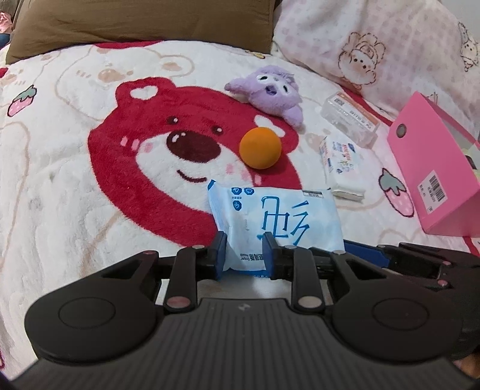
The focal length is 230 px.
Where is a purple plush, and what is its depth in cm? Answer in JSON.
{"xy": [270, 88], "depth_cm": 26.6}
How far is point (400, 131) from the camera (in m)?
0.302
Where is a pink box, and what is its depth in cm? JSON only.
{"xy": [430, 146], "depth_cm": 23.1}
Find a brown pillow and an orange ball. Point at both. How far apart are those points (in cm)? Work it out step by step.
Brown pillow: pixel (249, 19), depth ≈ 33.9 cm
Orange ball: pixel (260, 146), depth ≈ 20.3 cm
Difference across the image ≈ 27.6 cm
Depth difference = 33.9 - 20.3 = 13.6 cm
Straight-line distance = sqrt(difference across the image^2 + depth difference^2) = sqrt(27.6^2 + 13.6^2) = 30.8 cm
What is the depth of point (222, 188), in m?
0.165
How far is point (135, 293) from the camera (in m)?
0.060
